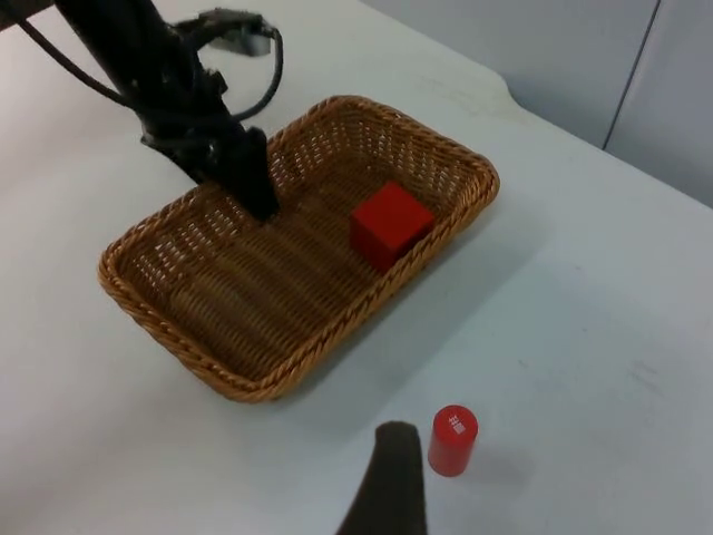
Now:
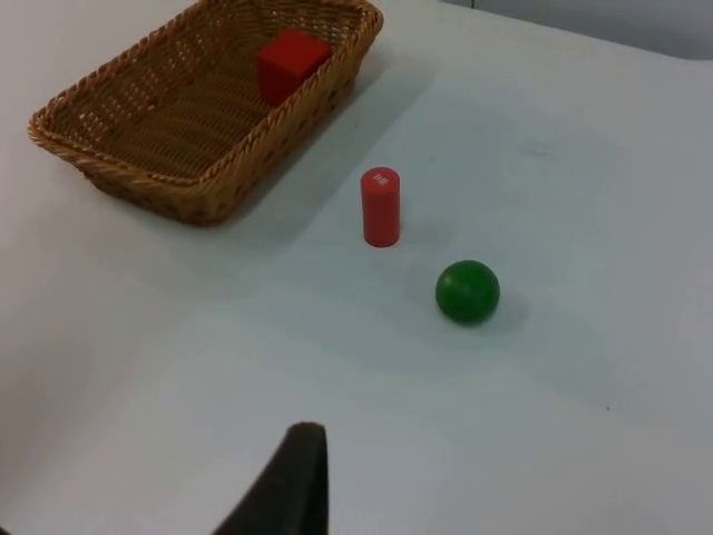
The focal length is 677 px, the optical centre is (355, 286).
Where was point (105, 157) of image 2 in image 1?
[169, 328]
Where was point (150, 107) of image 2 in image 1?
[232, 233]
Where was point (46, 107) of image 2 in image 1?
[122, 238]
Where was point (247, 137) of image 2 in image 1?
[322, 333]
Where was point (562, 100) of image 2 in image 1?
[685, 308]
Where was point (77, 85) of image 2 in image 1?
[159, 213]
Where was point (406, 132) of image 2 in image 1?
[499, 314]
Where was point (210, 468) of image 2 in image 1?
out of view
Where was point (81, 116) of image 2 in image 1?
[158, 247]
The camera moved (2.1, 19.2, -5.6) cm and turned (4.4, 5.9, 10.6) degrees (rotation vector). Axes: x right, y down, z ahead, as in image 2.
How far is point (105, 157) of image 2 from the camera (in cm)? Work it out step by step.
Same point in image 1: (169, 328)
Lens distortion: small
Without the rotation = (169, 328) rotated by (-4.4, -5.9, -10.6) degrees = (106, 424)
Parallax in y = 424 − 157 = 267 px
Pixels from centre = 424 − 286 = 138 px
Depth = (focal length × move down − pixels from centre × move ahead) ÷ parallax = (677 × 19.2 − 138 × (-5.6)) ÷ 267 = (12998.4 − (-772.8)) ÷ 267 = 13771.2 ÷ 267 = 51.6 cm
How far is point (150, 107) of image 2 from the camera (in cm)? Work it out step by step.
Same point in image 1: (232, 233)
Lens distortion: small
Without the rotation = (232, 233) rotated by (-4.4, -5.9, -10.6) degrees = (156, 315)
Parallax in y = 315 − 107 = 208 px
Pixels from centre = 315 − 286 = 29 px
Depth = (focal length × move down − pixels from centre × move ahead) ÷ parallax = (677 × 19.2 − 29 × (-5.6)) ÷ 208 = (12998.4 − (-162.4)) ÷ 208 = 13160.8 ÷ 208 = 63.3 cm
